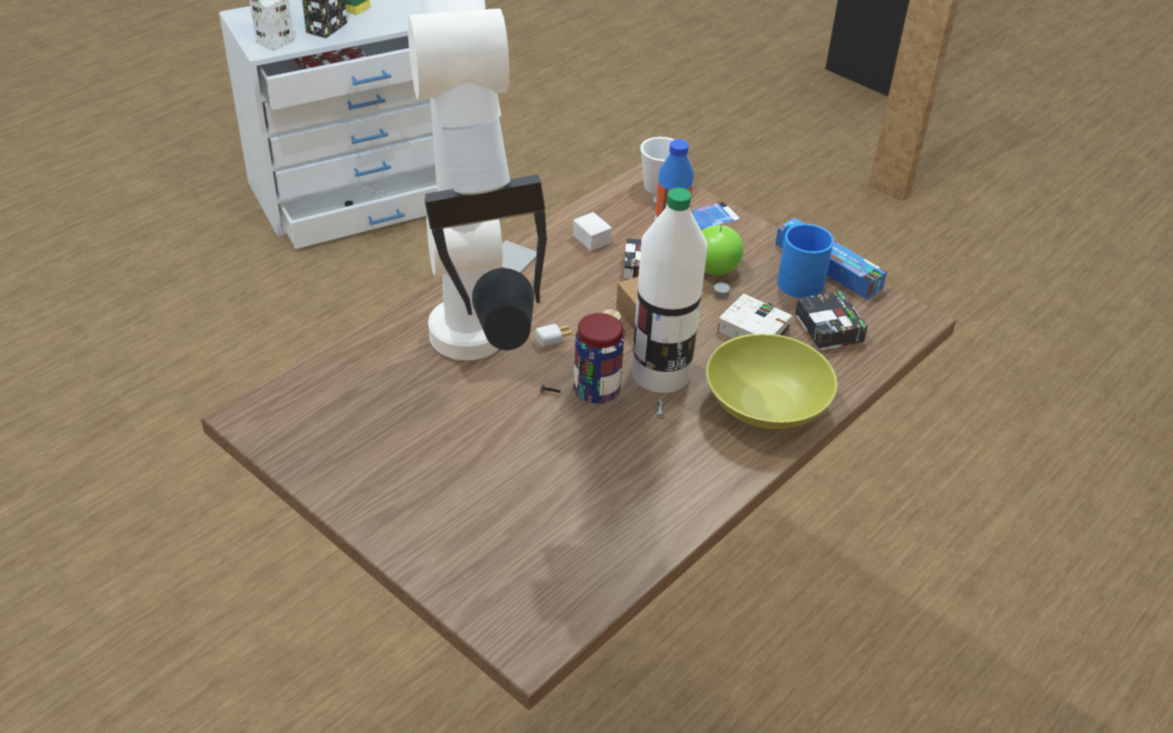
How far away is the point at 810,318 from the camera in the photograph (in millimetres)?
1887

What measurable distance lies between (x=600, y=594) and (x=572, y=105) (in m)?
2.91

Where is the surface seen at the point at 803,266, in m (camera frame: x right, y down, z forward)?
(0.333, -0.154, 1.928)

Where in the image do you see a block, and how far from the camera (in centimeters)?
(592,231), 202.6 centimeters

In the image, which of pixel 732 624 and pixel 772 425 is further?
pixel 732 624

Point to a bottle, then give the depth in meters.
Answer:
(669, 297), 1.680 meters

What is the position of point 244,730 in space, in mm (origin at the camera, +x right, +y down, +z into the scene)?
(-660, 703, 2418)

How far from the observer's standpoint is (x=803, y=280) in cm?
194.6

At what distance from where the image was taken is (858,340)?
1888 mm

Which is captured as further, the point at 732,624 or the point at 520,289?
the point at 732,624

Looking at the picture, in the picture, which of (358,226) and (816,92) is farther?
(816,92)

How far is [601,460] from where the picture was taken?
1.69 m

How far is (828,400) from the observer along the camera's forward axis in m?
1.73

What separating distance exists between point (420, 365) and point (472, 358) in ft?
0.25

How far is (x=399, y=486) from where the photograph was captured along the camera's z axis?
164.4 centimetres

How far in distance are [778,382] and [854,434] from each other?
1.33m

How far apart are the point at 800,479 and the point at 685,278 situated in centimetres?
141.0

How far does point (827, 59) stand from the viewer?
173.90 inches

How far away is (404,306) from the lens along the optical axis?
1.92 metres
